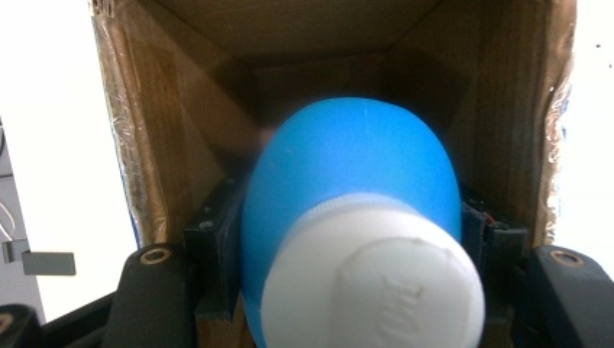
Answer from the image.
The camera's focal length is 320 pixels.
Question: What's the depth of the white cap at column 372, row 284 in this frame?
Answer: 0.053 m

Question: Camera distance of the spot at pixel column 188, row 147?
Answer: 0.100 m

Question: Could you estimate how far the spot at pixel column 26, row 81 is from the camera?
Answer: 0.248 m

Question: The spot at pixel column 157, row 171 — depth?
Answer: 0.078 m

